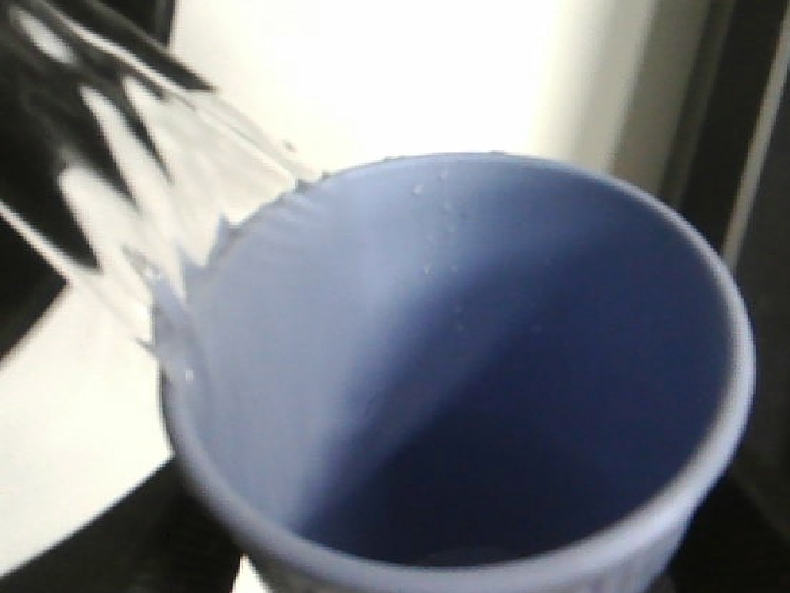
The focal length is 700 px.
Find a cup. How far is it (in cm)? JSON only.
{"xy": [460, 390], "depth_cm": 15.7}
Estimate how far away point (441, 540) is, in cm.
17.0
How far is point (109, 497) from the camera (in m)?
0.302
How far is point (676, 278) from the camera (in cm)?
12.1
